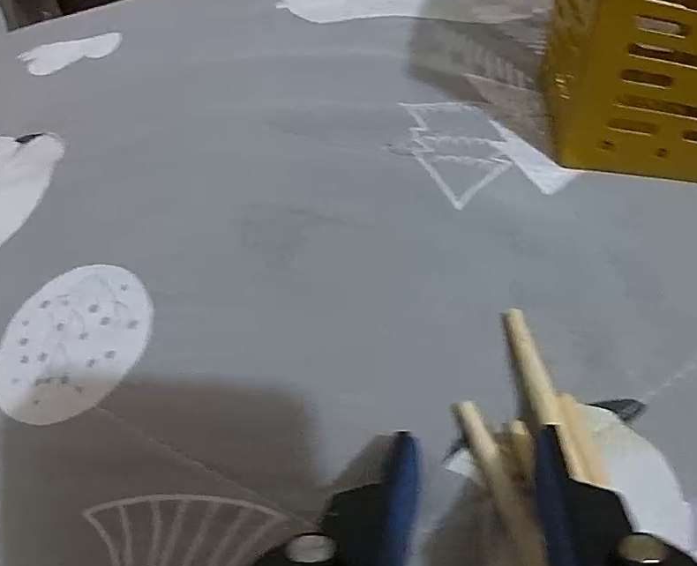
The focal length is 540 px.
the spot at pixel [427, 233] depth estimate = 16.8 centimetres
camera range to the spot at pixel [439, 279] = 15.7 centimetres
measured depth of the spot at pixel [268, 510] = 12.1 centimetres
